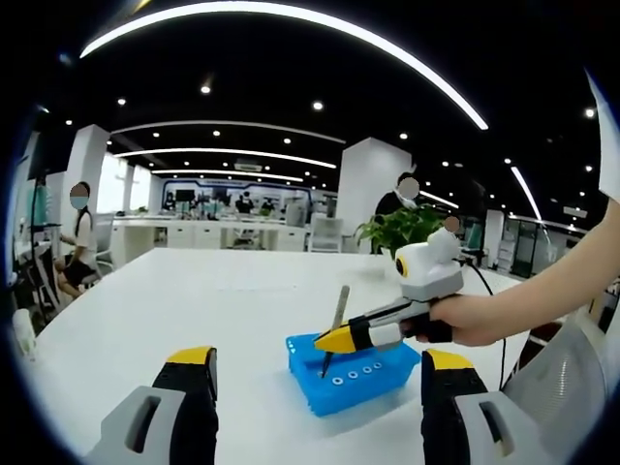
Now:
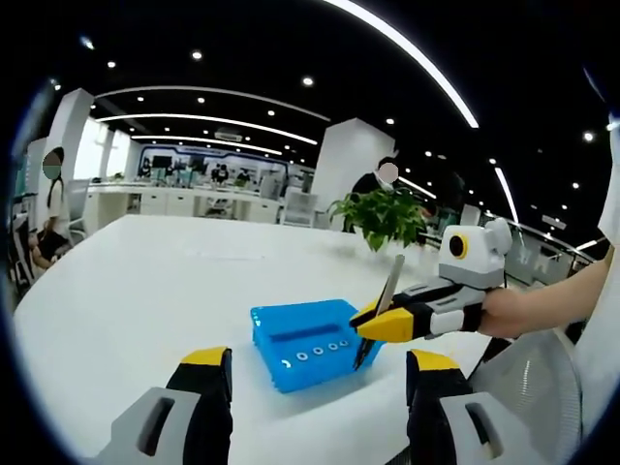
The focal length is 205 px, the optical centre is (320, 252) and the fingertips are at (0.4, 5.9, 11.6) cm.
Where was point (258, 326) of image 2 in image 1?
[293, 354]
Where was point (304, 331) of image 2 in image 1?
[339, 357]
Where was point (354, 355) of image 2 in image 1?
[387, 376]
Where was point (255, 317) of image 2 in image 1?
[290, 345]
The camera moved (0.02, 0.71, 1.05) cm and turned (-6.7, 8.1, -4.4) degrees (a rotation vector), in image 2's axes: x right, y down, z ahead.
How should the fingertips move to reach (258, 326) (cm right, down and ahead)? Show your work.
Same point in image 1: (293, 354)
Lens distortion: small
Without the rotation = (293, 354) rotated by (6.7, -8.1, 4.4) degrees = (258, 325)
Parallax in y = 325 − 326 = -1 px, too small to triangulate
Depth ≈ 23.0 cm
Right of the camera ≈ -7.7 cm
Down from the camera ≈ 9.1 cm
Offset = (right, down, depth) − fingertips = (-7.7, 9.1, 23.0) − (0.4, 5.9, 11.6) = (-8.1, 3.2, 11.4) cm
Would the fingertips close on that exact spot? no
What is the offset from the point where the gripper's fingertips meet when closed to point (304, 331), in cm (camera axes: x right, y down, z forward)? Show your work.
Same point in image 1: (339, 357)
Lens distortion: small
Without the rotation = (339, 357) rotated by (6.7, -8.1, 4.4) degrees = (303, 328)
Parallax in y = 328 − 331 = -3 px, too small to triangulate
Depth ≈ 31.5 cm
Right of the camera ≈ -2.6 cm
Down from the camera ≈ 12.9 cm
Offset = (right, down, depth) − fingertips = (-2.6, 12.9, 31.5) − (0.4, 5.9, 11.6) = (-3.0, 7.0, 19.9) cm
Would the fingertips close on that exact spot? no
